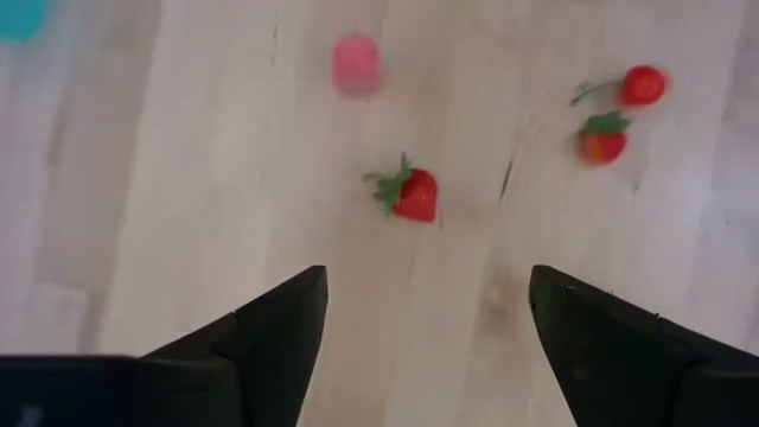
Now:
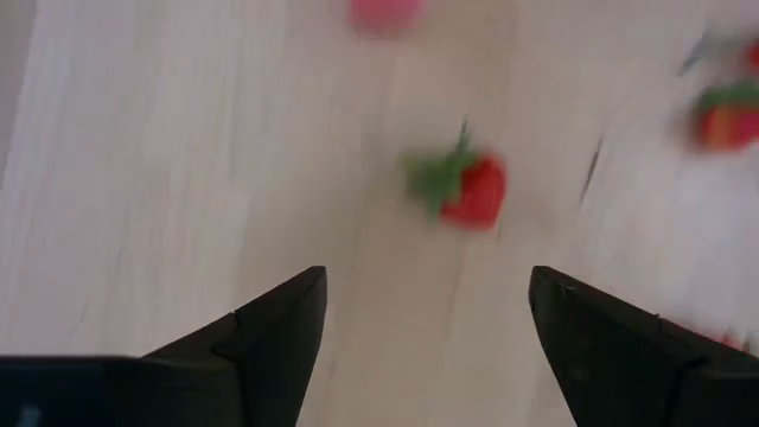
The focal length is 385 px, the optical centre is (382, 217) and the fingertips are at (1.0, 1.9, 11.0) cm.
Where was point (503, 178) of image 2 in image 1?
[435, 186]
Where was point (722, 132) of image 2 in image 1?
[596, 151]
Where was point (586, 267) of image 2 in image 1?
[508, 246]
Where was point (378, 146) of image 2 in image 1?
[353, 168]
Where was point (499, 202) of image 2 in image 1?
[434, 202]
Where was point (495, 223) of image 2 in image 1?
[435, 218]
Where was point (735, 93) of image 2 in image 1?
[601, 122]
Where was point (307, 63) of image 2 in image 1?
[309, 115]
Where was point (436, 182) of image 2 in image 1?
[391, 191]
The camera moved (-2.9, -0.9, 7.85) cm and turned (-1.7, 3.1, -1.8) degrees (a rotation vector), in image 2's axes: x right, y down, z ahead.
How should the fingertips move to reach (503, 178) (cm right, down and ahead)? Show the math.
In image 1: (435, 186)
Lens distortion: small
Without the rotation = (435, 186) rotated by (1.7, -3.1, 1.8) degrees = (415, 176)
Shift in x = 415 - 503 = -88 px
Pixels from centre = 415 - 382 = 33 px
Depth = (focal length · move right - pixels from centre · move ahead) / shift = (385 · (-2.9) - 33 · 7.85) / (-88) = (-1116.5 - 259.05) / (-88) = -1375.55 / (-88) = 15.6 cm
Right of the camera = (x - centre x) · depth / focal length = (503 - 382) · 15.6 / 385 = 4.9 cm
Down from the camera = (y - centre y) · depth / focal length = (178 - 217) · 15.6 / 385 = -1.6 cm
From the fingertips = (right, down, depth) - fingertips = (4.9, -1.6, 15.6) - (1.0, 1.9, 11.0) = (3.9, -3.5, 4.6) cm
Between the fingers? no
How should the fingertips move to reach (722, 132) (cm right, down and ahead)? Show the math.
In image 1: (596, 151)
Lens distortion: small
Without the rotation = (596, 151) rotated by (1.7, -3.1, 1.8) degrees = (573, 147)
Shift in x = 573 - 722 = -149 px
Pixels from centre = 573 - 382 = 191 px
Depth = (focal length · move right - pixels from centre · move ahead) / shift = (385 · (-2.9) - 191 · 7.85) / (-149) = (-1116.5 - 1499.35) / (-149) = -2615.85 / (-149) = 17.6 cm
Right of the camera ≈ 15.7 cm
Down from the camera ≈ -4.0 cm
From the fingertips = (right, down, depth) - fingertips = (15.7, -4.0, 17.6) - (1.0, 1.9, 11.0) = (14.7, -5.9, 6.6) cm
Between the fingers? no
